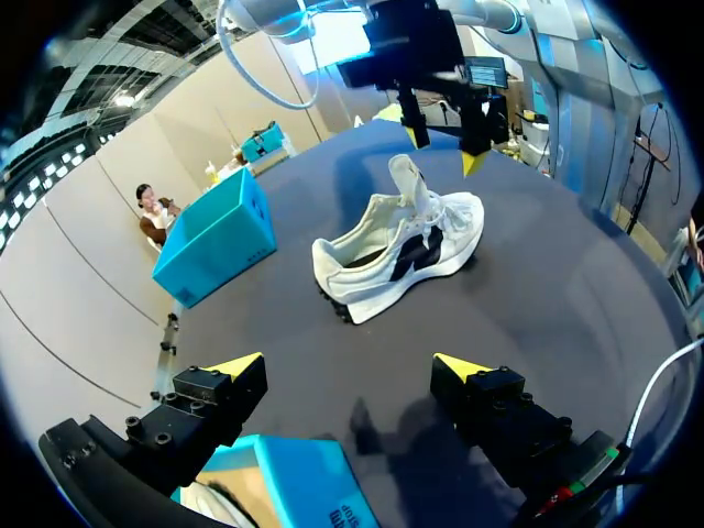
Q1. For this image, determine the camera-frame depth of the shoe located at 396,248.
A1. 27.6 cm

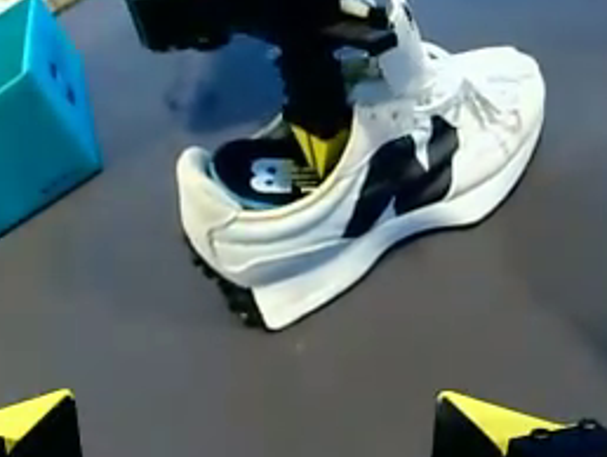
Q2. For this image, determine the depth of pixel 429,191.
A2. 30.8 cm

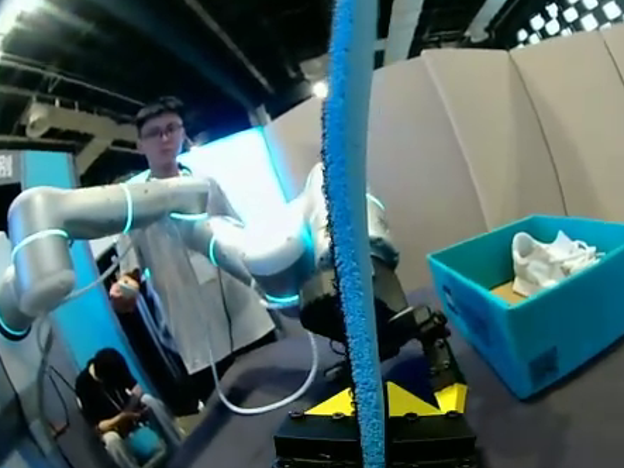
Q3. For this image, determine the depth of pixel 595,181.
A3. 135.3 cm

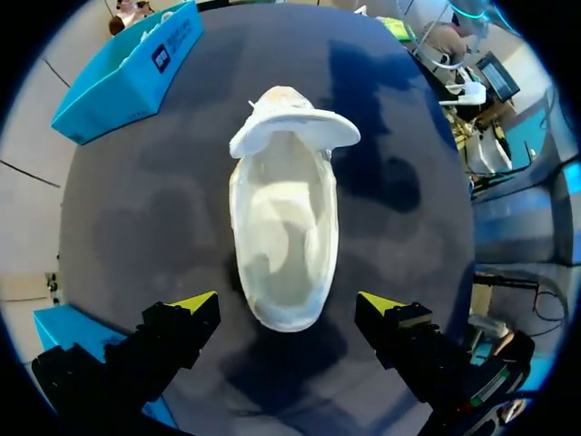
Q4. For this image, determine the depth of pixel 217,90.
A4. 26.8 cm

